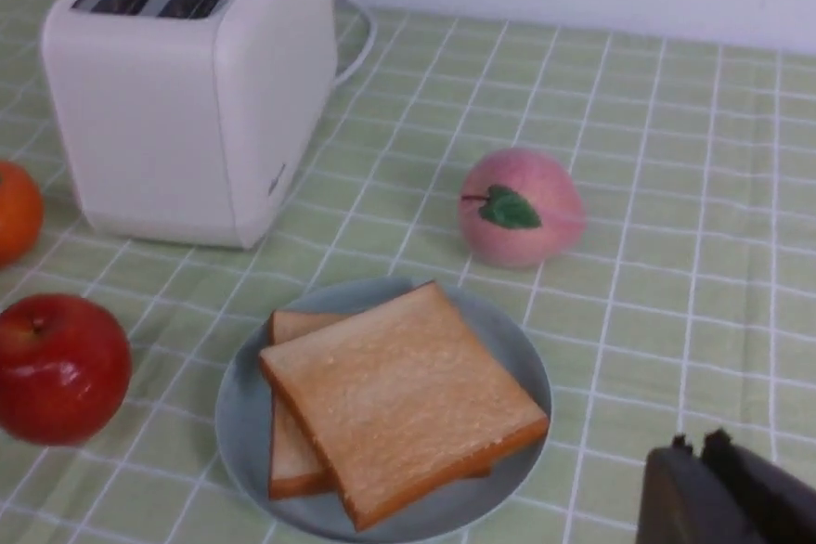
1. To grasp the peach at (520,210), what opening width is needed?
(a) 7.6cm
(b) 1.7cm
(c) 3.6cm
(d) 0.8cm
a
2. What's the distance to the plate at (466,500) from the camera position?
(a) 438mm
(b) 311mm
a
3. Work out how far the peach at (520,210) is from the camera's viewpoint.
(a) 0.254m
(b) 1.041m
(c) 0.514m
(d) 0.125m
c
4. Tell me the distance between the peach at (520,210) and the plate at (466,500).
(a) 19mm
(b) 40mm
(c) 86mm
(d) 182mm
d
